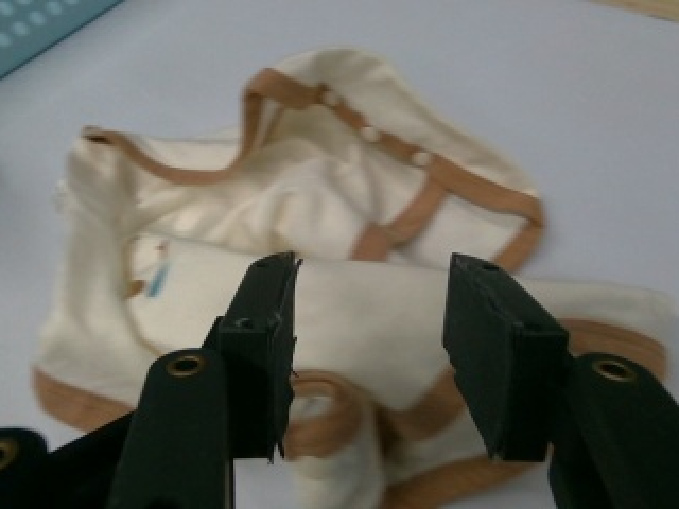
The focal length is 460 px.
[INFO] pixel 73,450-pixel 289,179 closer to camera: Pixel 73,450
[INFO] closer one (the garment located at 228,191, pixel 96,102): The garment located at 228,191
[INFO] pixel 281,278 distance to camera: 9 cm
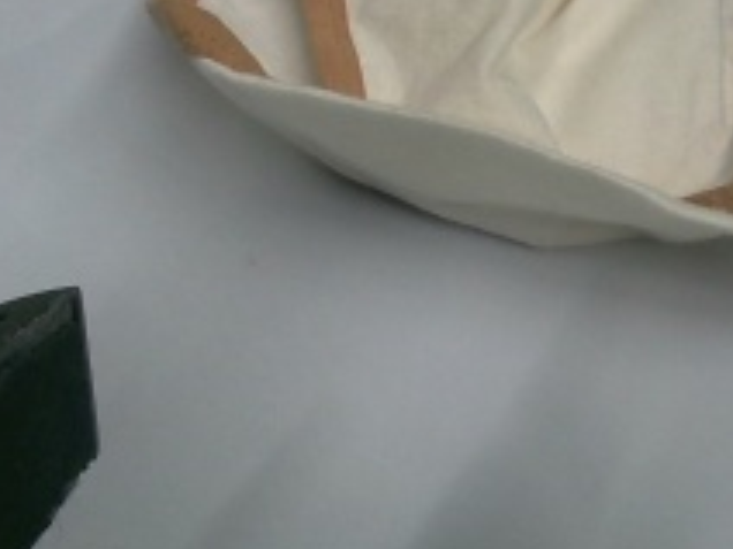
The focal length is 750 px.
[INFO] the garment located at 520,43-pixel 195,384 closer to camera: Pixel 195,384
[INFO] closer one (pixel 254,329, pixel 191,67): Pixel 254,329
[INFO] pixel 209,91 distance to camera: 19 cm
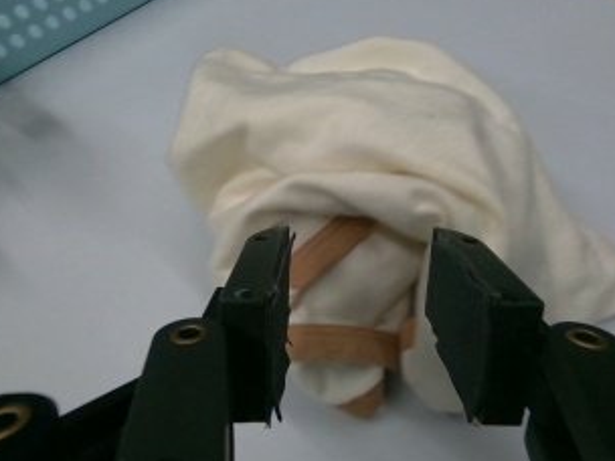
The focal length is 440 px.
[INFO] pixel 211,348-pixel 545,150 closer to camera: Pixel 211,348
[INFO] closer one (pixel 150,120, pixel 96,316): Pixel 96,316
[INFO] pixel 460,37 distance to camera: 30 cm
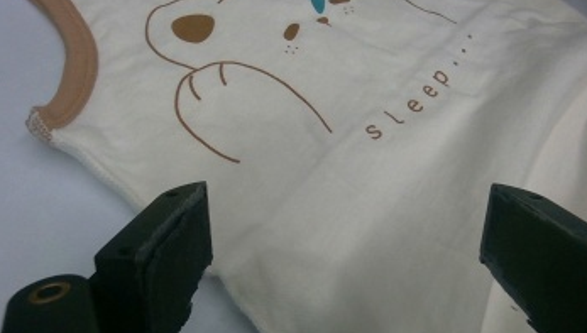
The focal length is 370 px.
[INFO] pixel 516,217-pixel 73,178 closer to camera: Pixel 516,217
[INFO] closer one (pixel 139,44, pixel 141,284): Pixel 141,284
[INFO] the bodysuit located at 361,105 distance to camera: 18 cm
